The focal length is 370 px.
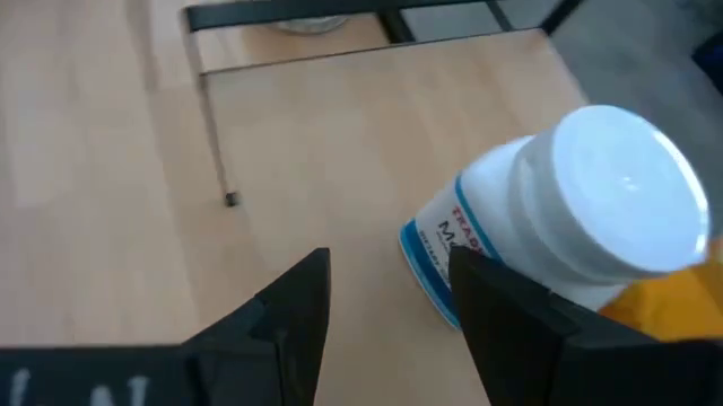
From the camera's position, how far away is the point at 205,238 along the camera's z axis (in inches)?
10.83

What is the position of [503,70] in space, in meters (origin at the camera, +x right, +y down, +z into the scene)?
(0.081, -0.077, 0.212)

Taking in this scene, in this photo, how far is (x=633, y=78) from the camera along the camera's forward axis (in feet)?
6.519

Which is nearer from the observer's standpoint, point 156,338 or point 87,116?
point 156,338

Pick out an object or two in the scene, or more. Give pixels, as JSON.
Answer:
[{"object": "white bottle", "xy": [565, 227]}]

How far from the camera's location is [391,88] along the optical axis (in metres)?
0.190

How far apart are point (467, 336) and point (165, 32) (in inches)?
14.45

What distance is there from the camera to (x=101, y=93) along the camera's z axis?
0.296 metres

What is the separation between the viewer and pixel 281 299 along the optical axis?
0.233ft

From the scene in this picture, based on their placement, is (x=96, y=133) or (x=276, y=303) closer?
(x=276, y=303)

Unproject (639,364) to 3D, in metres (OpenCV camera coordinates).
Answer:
(0.034, 0.020, 0.045)

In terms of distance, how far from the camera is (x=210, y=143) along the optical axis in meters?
0.303

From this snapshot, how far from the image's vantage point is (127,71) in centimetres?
30.8

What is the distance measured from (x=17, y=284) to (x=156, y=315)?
8.7cm

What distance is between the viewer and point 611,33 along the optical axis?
6.872 feet

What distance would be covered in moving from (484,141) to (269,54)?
0.809ft

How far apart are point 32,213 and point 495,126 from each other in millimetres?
310

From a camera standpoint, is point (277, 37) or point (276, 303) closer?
point (276, 303)
